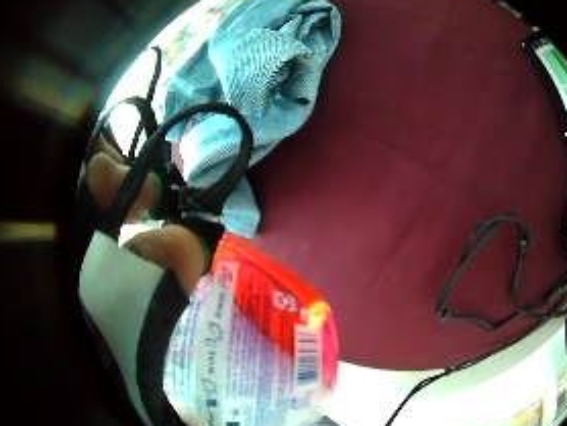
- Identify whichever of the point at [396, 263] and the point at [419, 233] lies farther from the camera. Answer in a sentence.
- I think the point at [396, 263].
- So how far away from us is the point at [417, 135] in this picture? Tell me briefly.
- About 8.5 cm.
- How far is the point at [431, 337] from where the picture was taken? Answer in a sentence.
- The camera is 9.9 cm from the point at [431, 337].
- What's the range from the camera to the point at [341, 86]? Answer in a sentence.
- It's 11.6 cm away.
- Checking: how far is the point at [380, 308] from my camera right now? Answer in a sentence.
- That's 14.4 cm.
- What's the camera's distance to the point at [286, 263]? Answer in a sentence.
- It's roughly 23.2 cm from the lens.
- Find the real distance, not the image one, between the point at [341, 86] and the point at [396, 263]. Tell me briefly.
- Estimated: 17.1 cm.
